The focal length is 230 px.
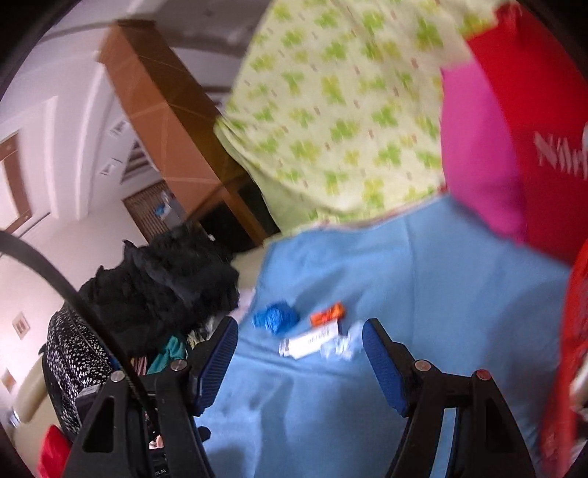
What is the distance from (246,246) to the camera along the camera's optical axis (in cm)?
119.4

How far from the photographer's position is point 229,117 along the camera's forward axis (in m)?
1.016

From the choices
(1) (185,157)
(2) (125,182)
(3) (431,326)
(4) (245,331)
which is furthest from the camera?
(2) (125,182)

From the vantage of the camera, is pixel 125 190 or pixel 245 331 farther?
pixel 125 190

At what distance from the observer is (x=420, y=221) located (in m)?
0.523

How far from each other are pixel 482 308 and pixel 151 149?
1601 millimetres

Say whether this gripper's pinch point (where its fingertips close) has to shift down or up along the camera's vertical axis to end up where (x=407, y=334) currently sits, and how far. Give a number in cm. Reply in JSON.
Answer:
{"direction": "down", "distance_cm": 7.0}

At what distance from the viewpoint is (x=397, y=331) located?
30.0 cm

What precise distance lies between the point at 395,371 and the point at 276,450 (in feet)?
0.924

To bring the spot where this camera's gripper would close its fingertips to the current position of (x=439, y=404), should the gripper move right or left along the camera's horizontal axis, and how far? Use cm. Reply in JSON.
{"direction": "right", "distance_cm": 4.5}

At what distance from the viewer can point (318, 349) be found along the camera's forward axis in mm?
374

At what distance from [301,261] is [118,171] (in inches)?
159.96

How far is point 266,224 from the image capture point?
1184 millimetres

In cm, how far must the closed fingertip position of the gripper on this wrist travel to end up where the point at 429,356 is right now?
21.0

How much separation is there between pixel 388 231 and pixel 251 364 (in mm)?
493

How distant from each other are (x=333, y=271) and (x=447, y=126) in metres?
0.486

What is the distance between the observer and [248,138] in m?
1.014

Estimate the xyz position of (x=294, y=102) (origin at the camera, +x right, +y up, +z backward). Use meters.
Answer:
(-0.015, 0.720, -0.850)

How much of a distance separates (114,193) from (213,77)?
9.528ft

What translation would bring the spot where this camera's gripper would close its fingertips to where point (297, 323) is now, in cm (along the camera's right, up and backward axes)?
(-0.3, -10.2, -35.1)

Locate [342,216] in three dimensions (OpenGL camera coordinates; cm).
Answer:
(16.6, 15.8, -81.6)

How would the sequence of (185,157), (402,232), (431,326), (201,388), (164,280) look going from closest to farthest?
1. (201,388)
2. (431,326)
3. (402,232)
4. (164,280)
5. (185,157)

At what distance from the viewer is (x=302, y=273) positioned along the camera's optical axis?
0.687 metres

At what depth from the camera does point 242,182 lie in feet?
3.672

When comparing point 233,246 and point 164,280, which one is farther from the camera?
point 233,246

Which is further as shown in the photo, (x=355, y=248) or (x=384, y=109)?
(x=384, y=109)

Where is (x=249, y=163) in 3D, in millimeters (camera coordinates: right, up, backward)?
(-249, 495, -1078)
